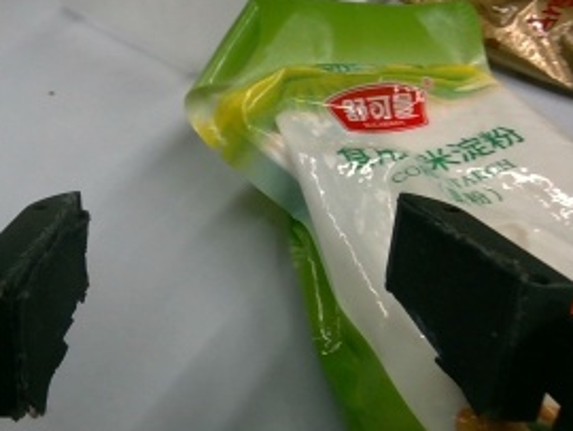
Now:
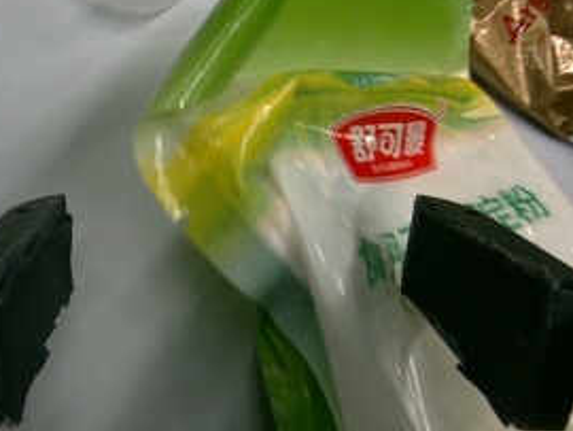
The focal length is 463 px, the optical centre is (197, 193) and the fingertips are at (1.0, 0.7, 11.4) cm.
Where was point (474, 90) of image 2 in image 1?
[471, 72]
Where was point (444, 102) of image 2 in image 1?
[430, 80]
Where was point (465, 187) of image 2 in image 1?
[452, 134]
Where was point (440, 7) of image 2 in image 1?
[425, 17]
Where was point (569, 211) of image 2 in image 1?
[549, 137]
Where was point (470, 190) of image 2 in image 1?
[456, 135]
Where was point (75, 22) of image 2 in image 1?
[176, 85]
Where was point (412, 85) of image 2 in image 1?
[392, 70]
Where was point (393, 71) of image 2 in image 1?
[377, 62]
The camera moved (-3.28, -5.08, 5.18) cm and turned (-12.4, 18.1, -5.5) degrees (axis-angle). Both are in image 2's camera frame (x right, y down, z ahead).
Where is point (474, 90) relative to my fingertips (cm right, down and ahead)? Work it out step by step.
In image 1: (471, 72)
Lens distortion: small
Without the rotation = (471, 72) rotated by (12.4, -18.1, 5.5) degrees = (326, 0)
Disparity in x = 326 - 474 = -148 px
Pixels from centre = 326 - 197 = 129 px
Depth = (focal length * move right - pixels from centre * move ahead) / disparity = (463 * (-3.28) - 129 * 5.18) / (-148) = (-1518.64 - 668.22) / (-148) = -2186.86 / (-148) = 14.8 cm
Right of the camera = (x - centre x) * depth / focal length = (474 - 197) * 14.8 / 463 = 8.9 cm
Down from the camera = (y - centre y) * depth / focal length = (90 - 193) * 14.8 / 463 = -3.3 cm
From the fingertips = (right, down, depth) - fingertips = (8.9, -3.3, 14.8) - (1.0, 0.7, 11.4) = (7.9, -4.0, 3.4) cm
Between the fingers? no
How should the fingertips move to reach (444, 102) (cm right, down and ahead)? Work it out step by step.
In image 1: (430, 80)
Lens distortion: small
Without the rotation = (430, 80) rotated by (12.4, -18.1, 5.5) degrees = (290, 0)
Disparity in x = 290 - 444 = -154 px
Pixels from centre = 290 - 197 = 93 px
Depth = (focal length * move right - pixels from centre * move ahead) / disparity = (463 * (-3.28) - 93 * 5.18) / (-154) = (-1518.64 - 481.74) / (-154) = -2000.38 / (-154) = 13.0 cm
Right of the camera = (x - centre x) * depth / focal length = (444 - 197) * 13.0 / 463 = 6.9 cm
Down from the camera = (y - centre y) * depth / focal length = (102 - 193) * 13.0 / 463 = -2.6 cm
From the fingertips = (right, down, depth) - fingertips = (6.9, -2.6, 13.0) - (1.0, 0.7, 11.4) = (5.9, -3.3, 1.6) cm
Between the fingers? no
